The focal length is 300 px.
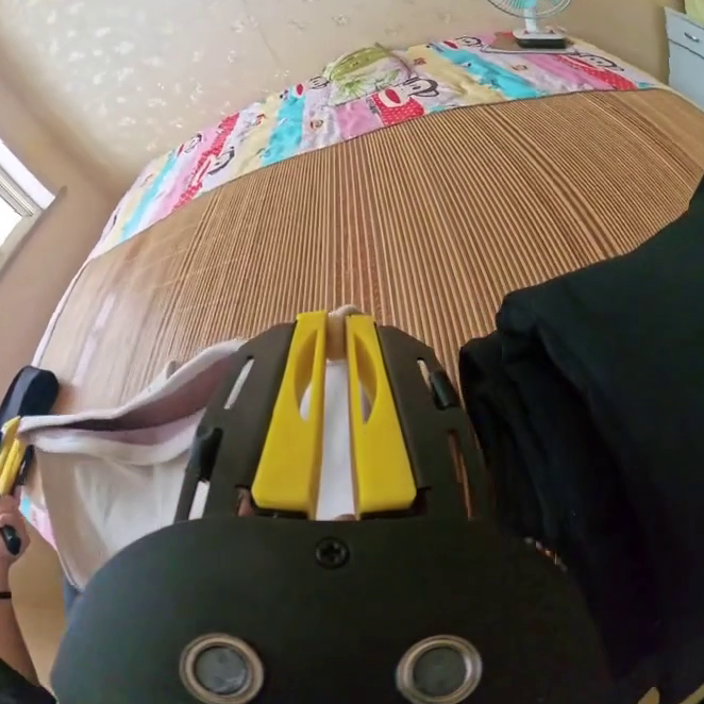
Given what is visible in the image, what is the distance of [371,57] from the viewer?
2.917 ft

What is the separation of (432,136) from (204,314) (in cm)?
66.9

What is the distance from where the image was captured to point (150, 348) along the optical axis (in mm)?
552

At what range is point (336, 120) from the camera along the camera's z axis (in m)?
0.808

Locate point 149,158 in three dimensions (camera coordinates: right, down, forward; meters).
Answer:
(-1.324, -1.249, 1.397)

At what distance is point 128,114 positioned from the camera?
1097mm

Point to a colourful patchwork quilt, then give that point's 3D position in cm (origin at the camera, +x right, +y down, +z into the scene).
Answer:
[374,89], at (10.9, -97.3, 84.5)

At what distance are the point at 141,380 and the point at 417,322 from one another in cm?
53.8

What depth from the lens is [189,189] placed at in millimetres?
917

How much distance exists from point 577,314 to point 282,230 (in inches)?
22.44

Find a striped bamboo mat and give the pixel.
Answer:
(417,217)

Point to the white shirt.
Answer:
(109, 471)

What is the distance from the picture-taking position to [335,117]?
826 millimetres

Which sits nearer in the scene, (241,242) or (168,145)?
(241,242)

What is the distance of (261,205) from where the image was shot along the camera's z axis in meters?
0.663

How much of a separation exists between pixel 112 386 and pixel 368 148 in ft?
2.801

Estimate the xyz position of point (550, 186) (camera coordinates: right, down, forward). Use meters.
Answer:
(0.373, -0.289, 0.426)

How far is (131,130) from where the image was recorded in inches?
47.04

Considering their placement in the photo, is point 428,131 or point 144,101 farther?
point 144,101

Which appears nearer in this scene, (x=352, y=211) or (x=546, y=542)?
(x=546, y=542)

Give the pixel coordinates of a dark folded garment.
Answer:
[672,398]
